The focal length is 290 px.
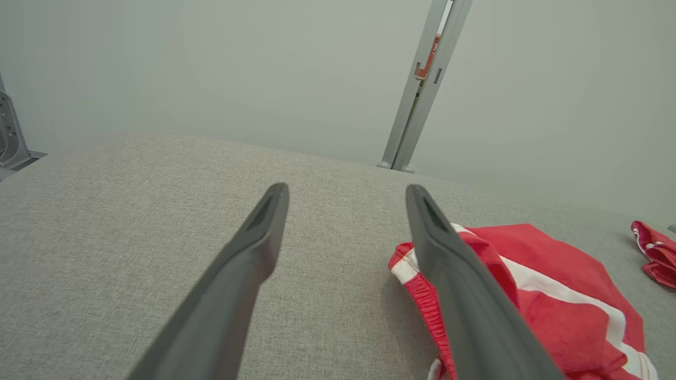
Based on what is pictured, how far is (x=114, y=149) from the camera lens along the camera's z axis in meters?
0.374

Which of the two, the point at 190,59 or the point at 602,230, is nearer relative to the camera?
the point at 602,230

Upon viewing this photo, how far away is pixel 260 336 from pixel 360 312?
3.11 inches

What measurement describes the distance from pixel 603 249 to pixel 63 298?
594mm

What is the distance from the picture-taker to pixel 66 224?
0.254m

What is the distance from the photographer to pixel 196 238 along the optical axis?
267 millimetres

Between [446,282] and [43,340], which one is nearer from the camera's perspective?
[446,282]

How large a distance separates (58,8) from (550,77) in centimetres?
113.2

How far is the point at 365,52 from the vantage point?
25.33 inches

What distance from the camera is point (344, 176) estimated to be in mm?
417

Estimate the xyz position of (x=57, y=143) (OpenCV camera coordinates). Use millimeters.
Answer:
(-778, -128, 772)

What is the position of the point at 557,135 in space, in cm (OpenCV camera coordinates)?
(57.2, -14.3, 74.4)

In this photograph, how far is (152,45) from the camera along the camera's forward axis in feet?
2.087

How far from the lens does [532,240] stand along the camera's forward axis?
0.270m

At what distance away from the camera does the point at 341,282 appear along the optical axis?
25.7 centimetres

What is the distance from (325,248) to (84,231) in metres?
0.216

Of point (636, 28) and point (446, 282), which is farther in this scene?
point (636, 28)

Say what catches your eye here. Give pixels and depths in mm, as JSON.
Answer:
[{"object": "garment", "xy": [553, 294], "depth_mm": 223}]
